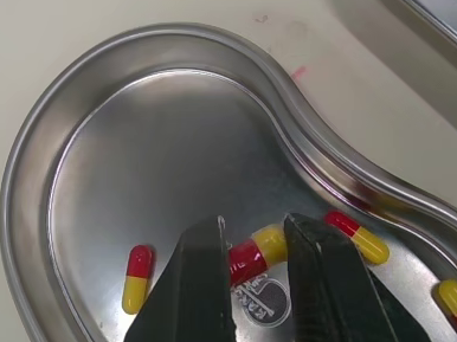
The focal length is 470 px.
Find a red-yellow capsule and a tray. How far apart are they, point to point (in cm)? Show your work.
Red-yellow capsule: at (139, 273), depth ≈ 15.6 cm
Tray: at (175, 126), depth ≈ 16.4 cm
Offset across the image ≈ 5.2 cm
Depth offset = 16.4 − 15.6 = 0.8 cm
Distance = √(offset across the image² + depth offset²) = √(5.2² + 0.8²) = 5.3 cm
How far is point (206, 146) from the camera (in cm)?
16.1
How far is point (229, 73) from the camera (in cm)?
16.6
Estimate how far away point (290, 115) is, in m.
0.148
